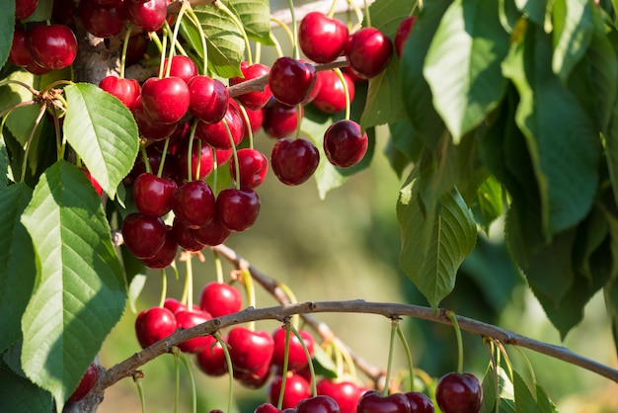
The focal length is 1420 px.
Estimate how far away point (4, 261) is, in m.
0.65
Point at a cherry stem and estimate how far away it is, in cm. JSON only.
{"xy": [390, 356], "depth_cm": 69.3}
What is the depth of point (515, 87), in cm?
56.8
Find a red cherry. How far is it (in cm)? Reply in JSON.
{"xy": [368, 51], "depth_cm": 65.2}
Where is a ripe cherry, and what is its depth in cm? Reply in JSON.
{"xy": [322, 37], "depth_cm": 69.5}
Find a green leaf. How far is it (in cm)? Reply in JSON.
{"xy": [69, 281], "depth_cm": 63.4}
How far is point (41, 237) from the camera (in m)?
0.64
